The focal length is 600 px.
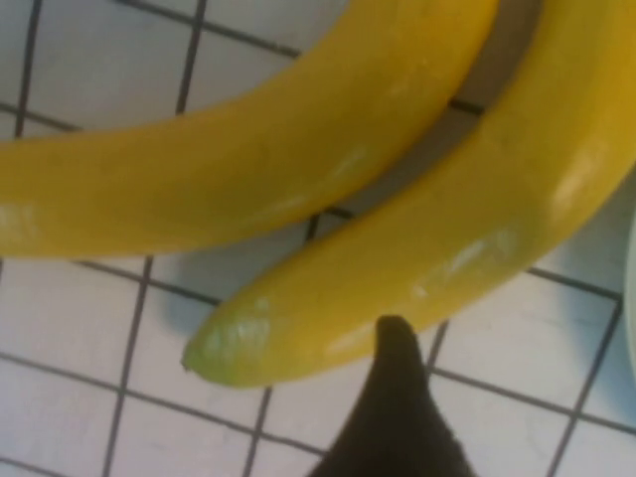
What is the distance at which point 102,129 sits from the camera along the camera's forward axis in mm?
200

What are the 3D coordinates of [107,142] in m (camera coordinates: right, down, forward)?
(-0.056, -0.030, 0.165)

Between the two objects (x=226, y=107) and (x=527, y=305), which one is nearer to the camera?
(x=226, y=107)

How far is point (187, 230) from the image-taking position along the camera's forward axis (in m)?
0.165

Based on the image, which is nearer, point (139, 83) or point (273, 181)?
point (273, 181)

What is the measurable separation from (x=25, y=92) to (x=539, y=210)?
16.5 centimetres

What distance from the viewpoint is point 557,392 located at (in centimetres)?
20.0

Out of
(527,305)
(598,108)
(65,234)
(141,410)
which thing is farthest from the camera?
(141,410)

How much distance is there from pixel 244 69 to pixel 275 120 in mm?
44

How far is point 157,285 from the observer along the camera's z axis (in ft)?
0.679

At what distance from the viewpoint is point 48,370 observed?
21.9 centimetres

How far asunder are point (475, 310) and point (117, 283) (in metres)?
0.121

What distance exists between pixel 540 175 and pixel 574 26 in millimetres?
35

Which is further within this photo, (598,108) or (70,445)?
(70,445)

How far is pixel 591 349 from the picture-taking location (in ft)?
0.642

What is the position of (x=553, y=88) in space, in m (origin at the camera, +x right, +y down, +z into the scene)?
(0.057, -0.039, 0.147)

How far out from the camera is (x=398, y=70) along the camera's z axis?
0.152 m

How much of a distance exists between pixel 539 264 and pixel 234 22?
4.83 inches

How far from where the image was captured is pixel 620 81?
144 millimetres

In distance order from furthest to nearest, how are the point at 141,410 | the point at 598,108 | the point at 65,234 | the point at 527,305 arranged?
the point at 141,410
the point at 527,305
the point at 65,234
the point at 598,108

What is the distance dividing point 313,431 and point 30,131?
0.460ft

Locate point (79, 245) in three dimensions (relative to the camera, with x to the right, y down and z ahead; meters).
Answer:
(-0.066, -0.002, 0.169)

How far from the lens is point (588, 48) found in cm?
14.3
